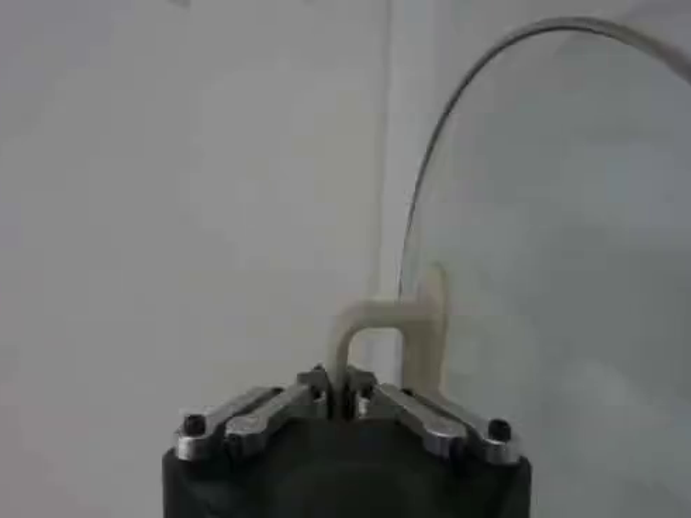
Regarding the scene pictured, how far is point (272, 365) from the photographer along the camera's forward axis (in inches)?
23.60

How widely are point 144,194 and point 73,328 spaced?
189 mm

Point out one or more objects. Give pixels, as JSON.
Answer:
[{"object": "handle", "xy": [396, 337]}]

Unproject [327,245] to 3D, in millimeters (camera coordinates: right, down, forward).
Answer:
(-24, -16, 576)

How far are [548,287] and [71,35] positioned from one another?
0.519 meters

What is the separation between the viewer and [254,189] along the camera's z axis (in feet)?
1.785

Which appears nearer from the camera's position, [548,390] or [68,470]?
[548,390]

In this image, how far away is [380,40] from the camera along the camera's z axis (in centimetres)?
53.1

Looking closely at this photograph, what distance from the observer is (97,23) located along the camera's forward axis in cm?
47.2

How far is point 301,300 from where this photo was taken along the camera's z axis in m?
0.587

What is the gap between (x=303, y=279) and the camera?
58.1 centimetres

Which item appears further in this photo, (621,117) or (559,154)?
(559,154)

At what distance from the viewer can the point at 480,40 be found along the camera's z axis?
33.0 centimetres

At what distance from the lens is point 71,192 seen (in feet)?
1.664

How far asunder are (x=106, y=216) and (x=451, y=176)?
1.278 feet

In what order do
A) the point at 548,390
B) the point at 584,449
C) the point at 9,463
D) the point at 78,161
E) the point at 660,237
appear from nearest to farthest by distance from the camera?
the point at 660,237
the point at 584,449
the point at 548,390
the point at 78,161
the point at 9,463

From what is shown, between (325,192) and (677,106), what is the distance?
0.409 m

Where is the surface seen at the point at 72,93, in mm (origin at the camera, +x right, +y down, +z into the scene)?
(-299, -181, 484)
